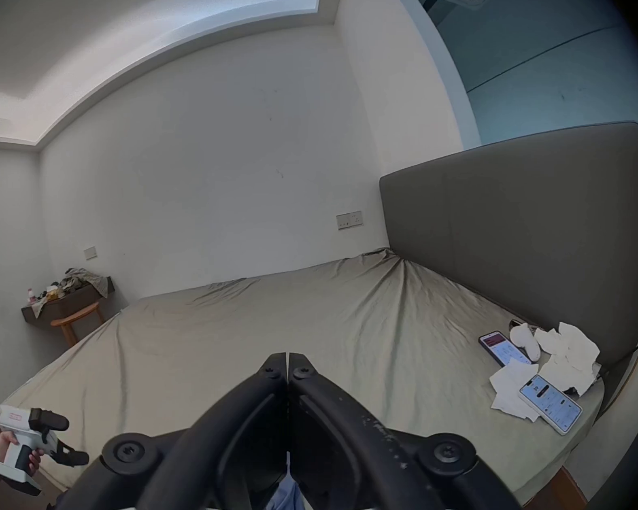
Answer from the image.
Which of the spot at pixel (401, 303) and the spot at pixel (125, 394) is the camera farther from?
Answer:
spot at pixel (401, 303)
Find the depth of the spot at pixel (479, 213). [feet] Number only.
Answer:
2.1
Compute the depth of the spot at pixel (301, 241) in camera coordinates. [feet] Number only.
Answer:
5.1
